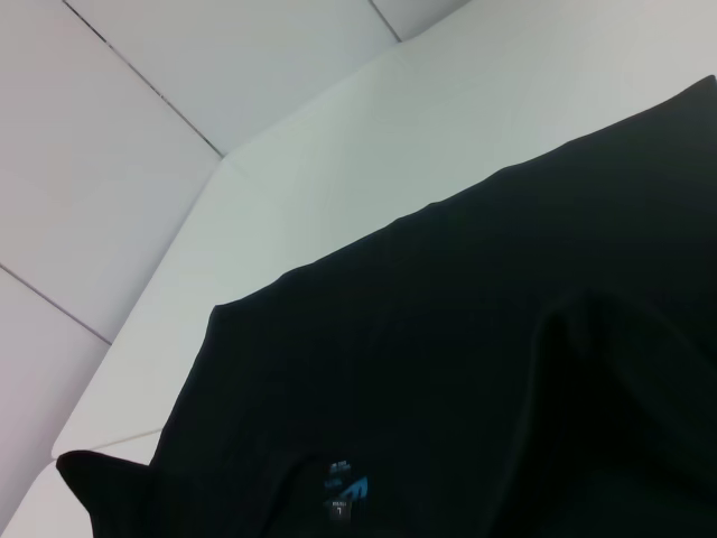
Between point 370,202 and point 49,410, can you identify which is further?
point 49,410

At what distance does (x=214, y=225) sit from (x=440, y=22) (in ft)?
1.359

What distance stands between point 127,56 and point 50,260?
0.326 meters

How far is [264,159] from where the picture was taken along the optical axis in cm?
100.4

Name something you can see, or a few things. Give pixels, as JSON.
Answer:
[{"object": "shirt", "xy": [471, 381]}]

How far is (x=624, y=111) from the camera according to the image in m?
0.503

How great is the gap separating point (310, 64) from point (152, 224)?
337mm

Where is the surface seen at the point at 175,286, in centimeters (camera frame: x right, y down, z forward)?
(-25.3, 2.0, 90.6)

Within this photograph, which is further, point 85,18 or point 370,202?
point 85,18

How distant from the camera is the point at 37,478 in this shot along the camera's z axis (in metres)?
0.794

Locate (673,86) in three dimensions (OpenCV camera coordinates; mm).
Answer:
(217, -130, 483)

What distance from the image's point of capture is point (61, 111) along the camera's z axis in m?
0.949

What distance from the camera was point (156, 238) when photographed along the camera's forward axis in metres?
1.031

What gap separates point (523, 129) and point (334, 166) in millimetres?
288

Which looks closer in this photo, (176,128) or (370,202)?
(370,202)

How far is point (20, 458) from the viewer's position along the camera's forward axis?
2.753 feet

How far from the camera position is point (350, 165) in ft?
2.569

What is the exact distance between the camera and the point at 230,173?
1070 millimetres
